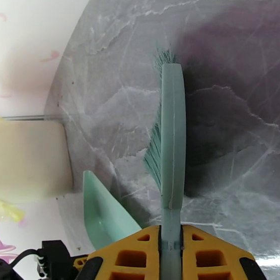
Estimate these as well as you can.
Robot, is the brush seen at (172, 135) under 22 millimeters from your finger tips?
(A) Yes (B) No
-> B
